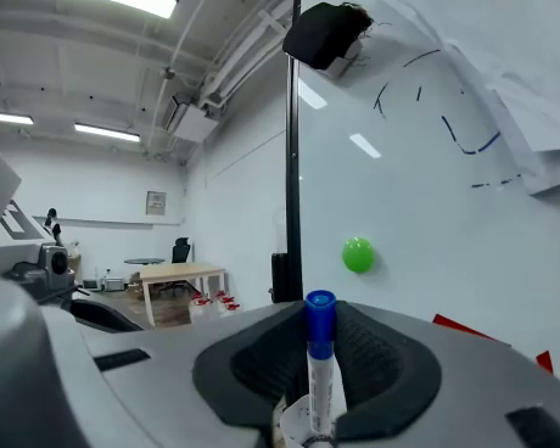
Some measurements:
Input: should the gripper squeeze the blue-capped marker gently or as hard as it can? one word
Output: gently
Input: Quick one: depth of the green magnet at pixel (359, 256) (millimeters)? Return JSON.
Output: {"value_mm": 136}
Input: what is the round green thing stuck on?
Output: the whiteboard
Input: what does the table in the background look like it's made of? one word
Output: wood
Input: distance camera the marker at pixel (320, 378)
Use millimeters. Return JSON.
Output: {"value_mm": 108}
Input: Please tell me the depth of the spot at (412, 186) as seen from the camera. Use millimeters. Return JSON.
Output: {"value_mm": 112}
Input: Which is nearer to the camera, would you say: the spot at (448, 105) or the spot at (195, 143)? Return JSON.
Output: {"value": "spot at (448, 105)"}
